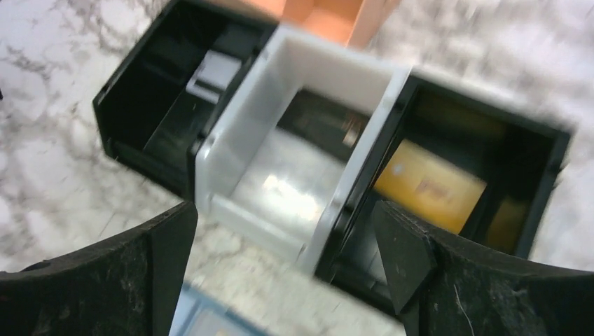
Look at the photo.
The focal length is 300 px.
Of the two, the yellowish card near column 429, row 185 and point column 170, row 288, which one is farther back? The yellowish card near column 429, row 185
From where this photo was taken, how far away is point column 137, row 36? Approx. 39.6 cm
What's the z-distance of point column 523, row 201 from the camera? Approx. 22.3 cm
Which of point column 447, row 273 and point column 48, row 144 is at the greater distance from the camera? Point column 48, row 144
Estimate the distance from the camera to point column 283, row 269. Approx. 28.3 cm
What's the camera depth reading for point column 460, row 80? Approx. 31.6 cm
So how far is point column 283, row 269 from the yellowish card near column 429, row 185? Approx. 15.9 cm
